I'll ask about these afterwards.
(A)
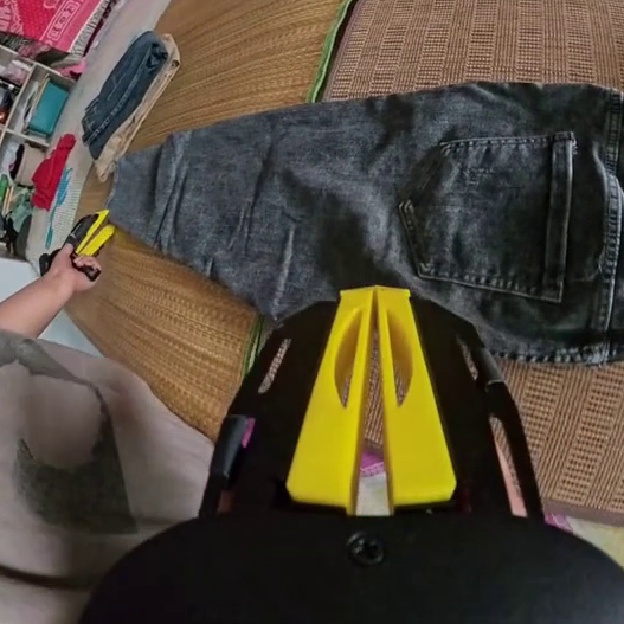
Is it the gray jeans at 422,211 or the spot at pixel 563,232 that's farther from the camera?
the gray jeans at 422,211
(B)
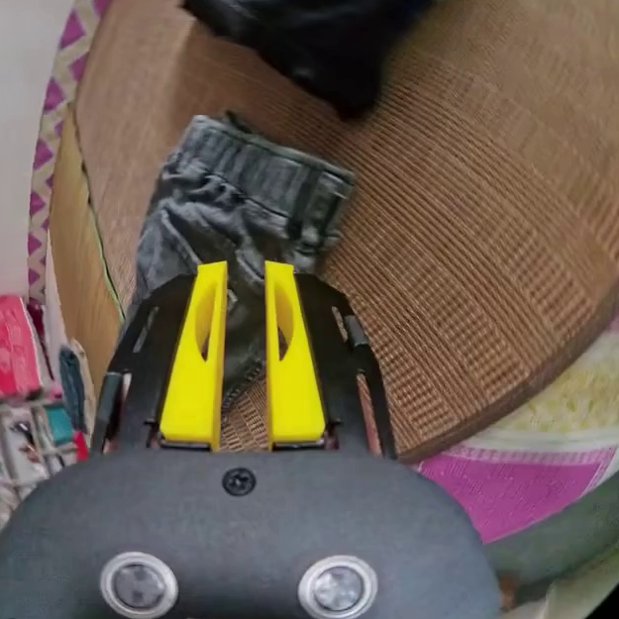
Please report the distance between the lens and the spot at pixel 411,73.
approximately 7.6 in
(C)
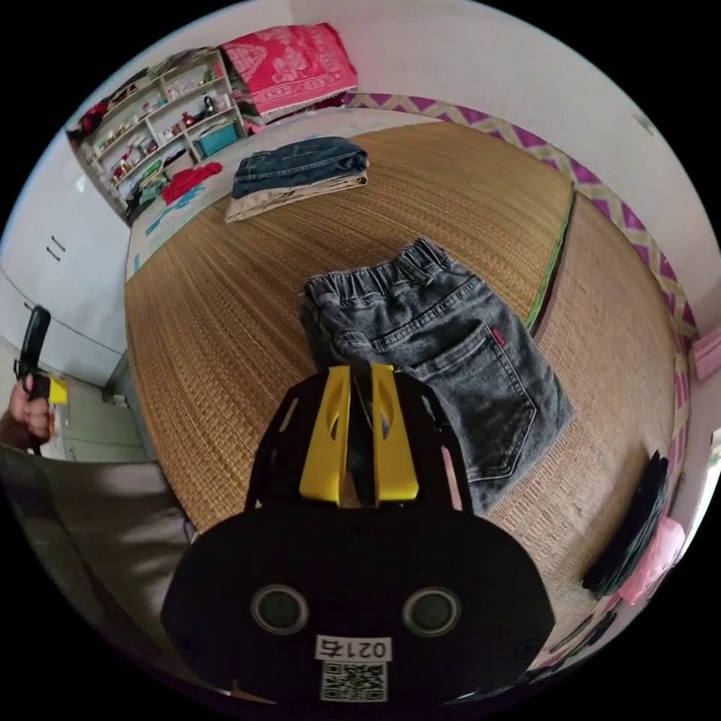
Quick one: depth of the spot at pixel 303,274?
approximately 15.9 in
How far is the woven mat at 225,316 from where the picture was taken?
approximately 15.5 in
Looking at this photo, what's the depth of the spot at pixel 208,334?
approximately 15.1 in
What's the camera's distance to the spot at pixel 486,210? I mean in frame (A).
approximately 12.4 in
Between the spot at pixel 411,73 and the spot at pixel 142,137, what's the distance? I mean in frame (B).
approximately 21.6 in
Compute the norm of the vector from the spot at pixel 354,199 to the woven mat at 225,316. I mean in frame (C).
approximately 18.1 in
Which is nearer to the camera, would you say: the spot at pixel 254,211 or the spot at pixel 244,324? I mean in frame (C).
the spot at pixel 244,324
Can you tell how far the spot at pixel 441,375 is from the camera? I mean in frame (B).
approximately 9.2 in
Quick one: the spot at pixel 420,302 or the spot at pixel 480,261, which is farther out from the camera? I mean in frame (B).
the spot at pixel 420,302
